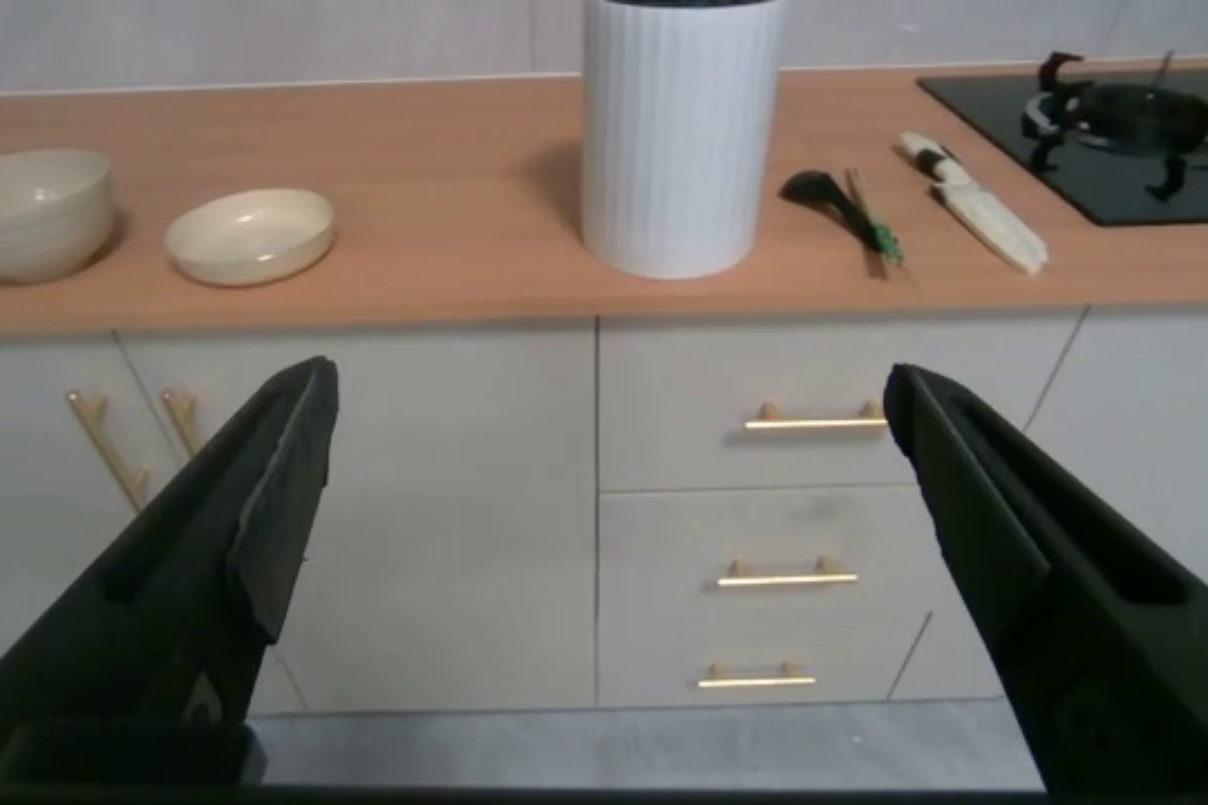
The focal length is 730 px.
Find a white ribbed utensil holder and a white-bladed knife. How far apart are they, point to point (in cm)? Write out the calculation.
White ribbed utensil holder: pixel (683, 130), depth ≈ 48.5 cm
White-bladed knife: pixel (978, 202), depth ≈ 62.9 cm
Difference across the image ≈ 27.9 cm
Depth difference = 62.9 - 48.5 = 14.4 cm
Total distance = √(difference across the image² + depth difference²) = √(27.9² + 14.4²) = 31.4 cm
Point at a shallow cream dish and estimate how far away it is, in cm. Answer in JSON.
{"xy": [251, 235], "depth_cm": 62.6}
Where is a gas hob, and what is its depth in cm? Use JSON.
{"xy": [1126, 135], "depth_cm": 73.3}
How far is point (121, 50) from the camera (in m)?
0.971
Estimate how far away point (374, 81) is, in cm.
99.8
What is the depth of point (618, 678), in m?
0.927
